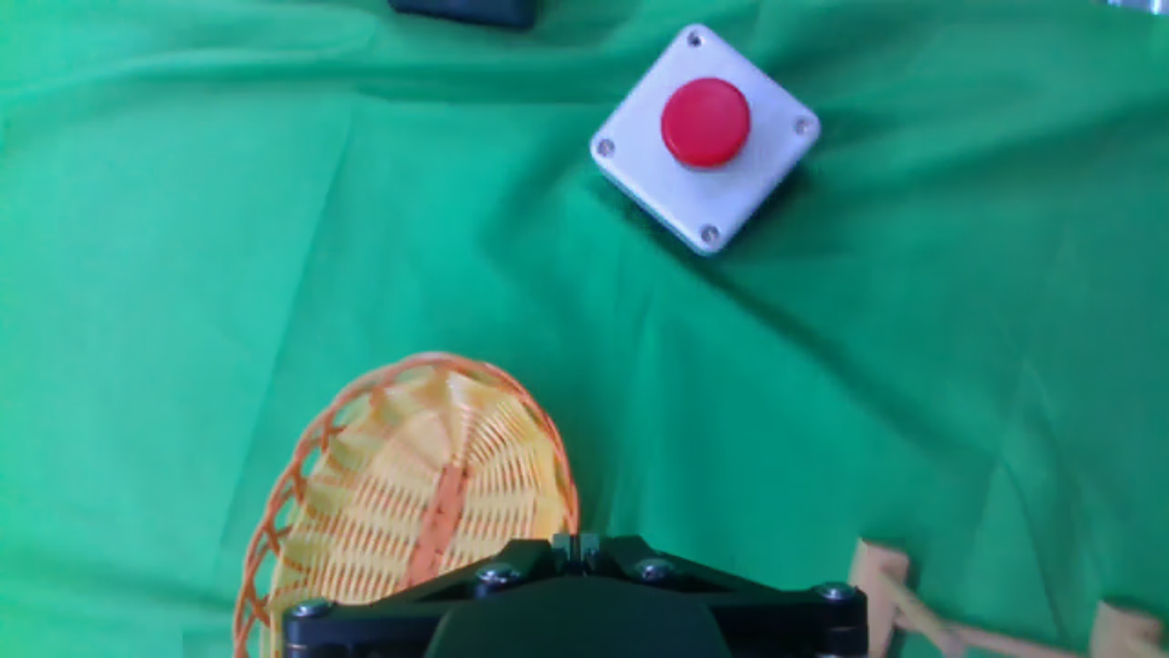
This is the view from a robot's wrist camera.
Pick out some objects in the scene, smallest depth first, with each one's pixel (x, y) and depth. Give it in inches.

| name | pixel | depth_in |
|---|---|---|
| wooden rack | [881, 573] | 15.2 |
| wicker basket | [424, 466] | 16.1 |

